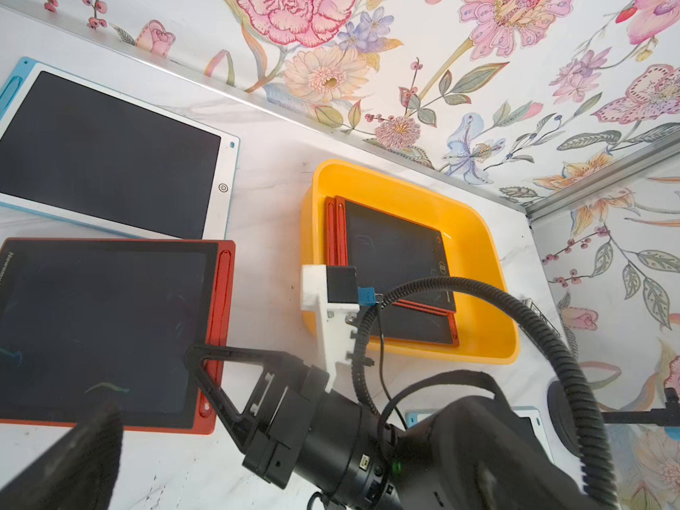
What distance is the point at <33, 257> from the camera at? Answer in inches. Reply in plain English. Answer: Depth: 10.8 in.
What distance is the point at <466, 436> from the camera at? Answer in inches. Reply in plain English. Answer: Depth: 3.9 in.
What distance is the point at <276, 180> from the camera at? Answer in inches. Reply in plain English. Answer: Depth: 19.8 in.
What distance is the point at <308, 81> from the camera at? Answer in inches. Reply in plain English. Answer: Depth: 21.6 in.
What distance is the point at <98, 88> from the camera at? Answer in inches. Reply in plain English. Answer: Depth: 15.2 in.
